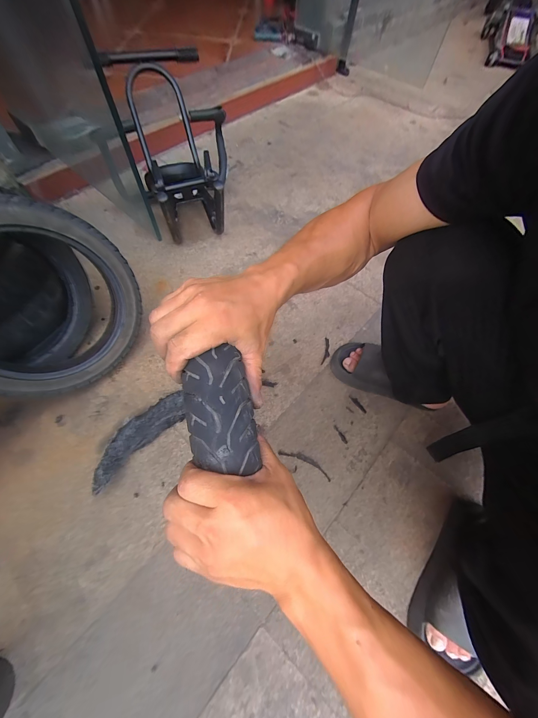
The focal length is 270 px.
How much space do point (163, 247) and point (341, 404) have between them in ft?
2.158

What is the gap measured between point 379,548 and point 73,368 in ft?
2.222

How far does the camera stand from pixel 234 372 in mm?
237

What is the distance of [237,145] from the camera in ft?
3.328

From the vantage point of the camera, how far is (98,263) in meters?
0.515

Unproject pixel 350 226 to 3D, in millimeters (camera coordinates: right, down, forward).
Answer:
(96, -156, 316)

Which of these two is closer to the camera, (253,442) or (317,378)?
(253,442)

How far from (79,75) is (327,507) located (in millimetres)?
1261

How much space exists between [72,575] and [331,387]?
1.924 feet

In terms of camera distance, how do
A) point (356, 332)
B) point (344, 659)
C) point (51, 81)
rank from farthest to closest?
point (51, 81) → point (356, 332) → point (344, 659)

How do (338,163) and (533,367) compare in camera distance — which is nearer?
(533,367)

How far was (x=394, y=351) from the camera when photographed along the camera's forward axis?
0.466m

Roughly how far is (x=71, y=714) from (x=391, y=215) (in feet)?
2.554

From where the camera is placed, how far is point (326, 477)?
0.538 m

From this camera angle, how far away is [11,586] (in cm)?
44.0

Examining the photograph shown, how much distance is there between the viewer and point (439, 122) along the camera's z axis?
1.183 meters

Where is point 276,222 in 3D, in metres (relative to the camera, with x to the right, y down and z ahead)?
(0.022, -0.434, 0.860)

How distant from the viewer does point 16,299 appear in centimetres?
55.9

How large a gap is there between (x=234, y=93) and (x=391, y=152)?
67.0cm

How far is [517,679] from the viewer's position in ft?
0.557

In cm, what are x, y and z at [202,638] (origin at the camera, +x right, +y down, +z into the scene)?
(-10.5, 43.8, 42.3)

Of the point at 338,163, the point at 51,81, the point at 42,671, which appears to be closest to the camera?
the point at 42,671

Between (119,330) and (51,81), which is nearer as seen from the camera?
(119,330)
